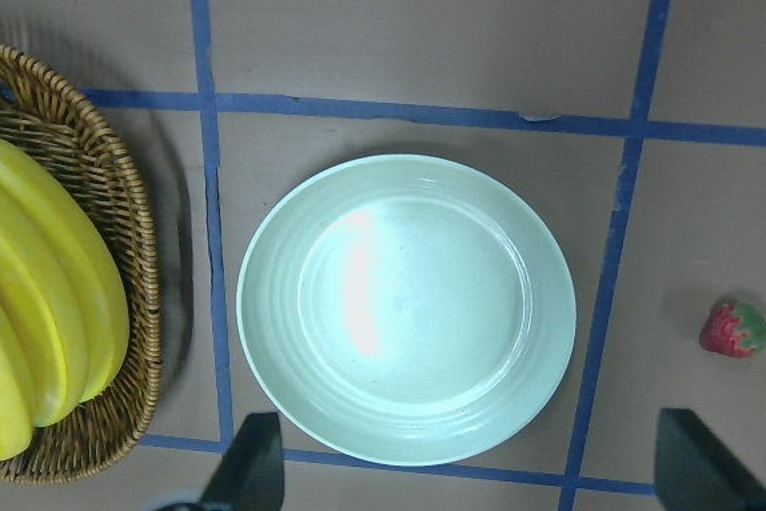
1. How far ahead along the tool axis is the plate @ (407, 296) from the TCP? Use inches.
Approx. 8.5 inches.
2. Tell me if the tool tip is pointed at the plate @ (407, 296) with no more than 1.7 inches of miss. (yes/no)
Yes.
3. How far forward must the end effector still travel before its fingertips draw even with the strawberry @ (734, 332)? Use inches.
Approx. 7.4 inches.
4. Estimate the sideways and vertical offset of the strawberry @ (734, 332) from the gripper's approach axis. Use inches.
Right by 6.2 inches, then down by 1.3 inches.
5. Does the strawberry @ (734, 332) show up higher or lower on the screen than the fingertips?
Higher.
